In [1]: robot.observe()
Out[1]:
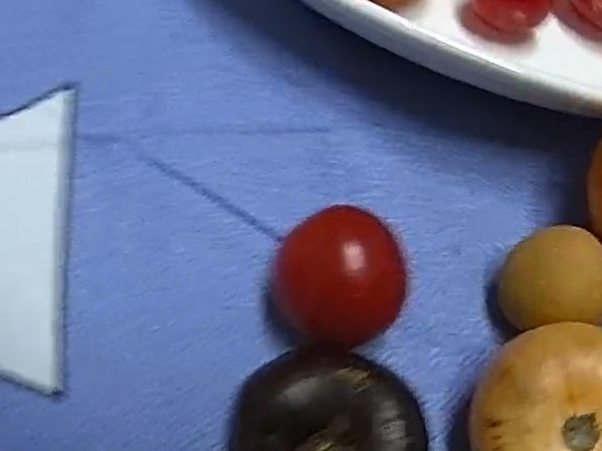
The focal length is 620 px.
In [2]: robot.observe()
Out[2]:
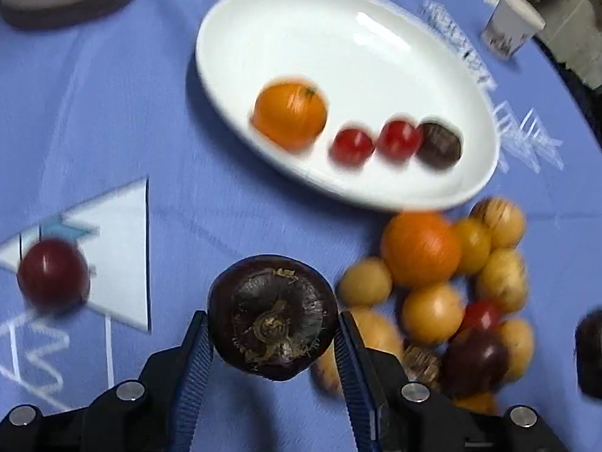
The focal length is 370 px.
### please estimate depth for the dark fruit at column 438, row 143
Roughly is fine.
Approximately 25 cm.

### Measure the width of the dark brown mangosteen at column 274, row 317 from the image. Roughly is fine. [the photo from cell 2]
I'd say 4 cm.

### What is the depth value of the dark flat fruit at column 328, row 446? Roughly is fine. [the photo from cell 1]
About 12 cm from the camera.

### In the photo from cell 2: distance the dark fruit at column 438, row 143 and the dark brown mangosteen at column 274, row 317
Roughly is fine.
About 21 cm.

